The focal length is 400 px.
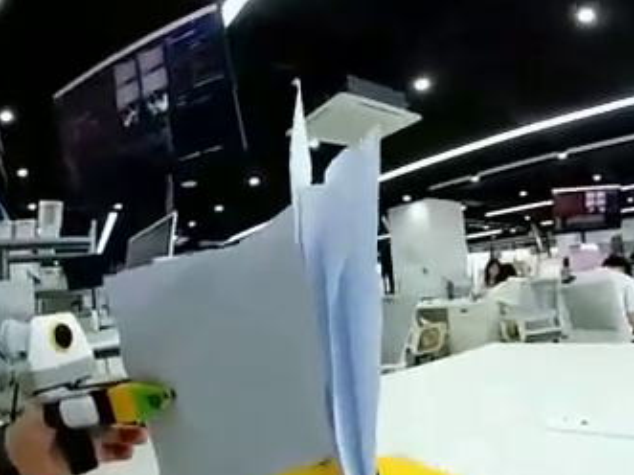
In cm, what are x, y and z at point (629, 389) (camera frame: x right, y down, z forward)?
(48.5, 22.9, 45.6)

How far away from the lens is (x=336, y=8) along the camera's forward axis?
8.489ft

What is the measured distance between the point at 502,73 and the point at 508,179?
2370mm

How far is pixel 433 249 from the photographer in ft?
17.364

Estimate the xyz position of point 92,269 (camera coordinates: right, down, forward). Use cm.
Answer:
(-271.3, 31.1, 431.6)

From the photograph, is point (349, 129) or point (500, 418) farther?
point (349, 129)

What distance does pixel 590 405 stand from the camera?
443mm

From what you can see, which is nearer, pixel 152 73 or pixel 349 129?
pixel 152 73

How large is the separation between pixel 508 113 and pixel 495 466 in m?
4.378

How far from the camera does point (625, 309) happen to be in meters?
1.756

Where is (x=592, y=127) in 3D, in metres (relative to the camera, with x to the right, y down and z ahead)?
(3.381, -1.492, 4.060)

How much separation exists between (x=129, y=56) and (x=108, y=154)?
0.832 feet

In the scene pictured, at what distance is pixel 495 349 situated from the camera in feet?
3.307

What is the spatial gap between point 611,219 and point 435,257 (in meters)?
2.928

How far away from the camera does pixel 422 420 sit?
530mm

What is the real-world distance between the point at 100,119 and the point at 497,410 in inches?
42.85

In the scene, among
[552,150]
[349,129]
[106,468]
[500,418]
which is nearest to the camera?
[106,468]

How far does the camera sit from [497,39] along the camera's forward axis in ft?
9.140

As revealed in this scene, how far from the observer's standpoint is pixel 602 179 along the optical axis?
491.0cm

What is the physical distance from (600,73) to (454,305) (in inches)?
107.93

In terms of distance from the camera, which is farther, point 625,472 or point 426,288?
point 426,288

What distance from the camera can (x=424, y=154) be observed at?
16.120 feet

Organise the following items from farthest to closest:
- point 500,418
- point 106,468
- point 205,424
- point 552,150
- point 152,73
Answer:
point 552,150 → point 152,73 → point 500,418 → point 106,468 → point 205,424
